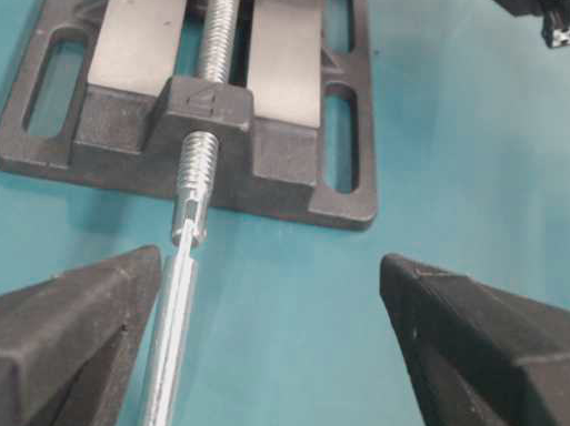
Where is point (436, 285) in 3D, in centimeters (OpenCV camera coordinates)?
(2.8, 1.4, 13.3)

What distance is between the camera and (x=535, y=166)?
0.37 metres

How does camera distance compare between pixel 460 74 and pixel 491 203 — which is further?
pixel 460 74

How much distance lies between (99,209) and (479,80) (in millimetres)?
227

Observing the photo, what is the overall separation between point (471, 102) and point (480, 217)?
3.08 inches

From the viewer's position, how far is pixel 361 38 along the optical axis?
38.2cm

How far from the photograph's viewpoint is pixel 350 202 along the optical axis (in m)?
0.31

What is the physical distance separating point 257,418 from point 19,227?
118 millimetres

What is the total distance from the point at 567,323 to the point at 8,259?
8.46 inches

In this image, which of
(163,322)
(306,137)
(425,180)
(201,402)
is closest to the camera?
(163,322)

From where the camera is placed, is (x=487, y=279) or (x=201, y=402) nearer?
(x=201, y=402)

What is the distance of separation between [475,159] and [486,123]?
0.094 ft

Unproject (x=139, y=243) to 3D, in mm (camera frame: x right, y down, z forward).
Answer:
(-58, 12, 283)

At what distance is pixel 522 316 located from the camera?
11.3 centimetres

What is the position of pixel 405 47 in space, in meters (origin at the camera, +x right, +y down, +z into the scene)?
(0.067, -0.093, 0.399)

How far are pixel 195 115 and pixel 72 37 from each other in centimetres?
11.0

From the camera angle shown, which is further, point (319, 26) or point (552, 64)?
point (552, 64)

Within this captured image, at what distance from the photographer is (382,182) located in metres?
0.34

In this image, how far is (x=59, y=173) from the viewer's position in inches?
11.14

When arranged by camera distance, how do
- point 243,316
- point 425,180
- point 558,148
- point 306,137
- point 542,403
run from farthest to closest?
point 558,148, point 425,180, point 306,137, point 243,316, point 542,403

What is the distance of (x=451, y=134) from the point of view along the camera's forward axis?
0.37m

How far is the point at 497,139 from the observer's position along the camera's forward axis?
0.37 metres

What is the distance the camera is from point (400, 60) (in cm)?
39.1
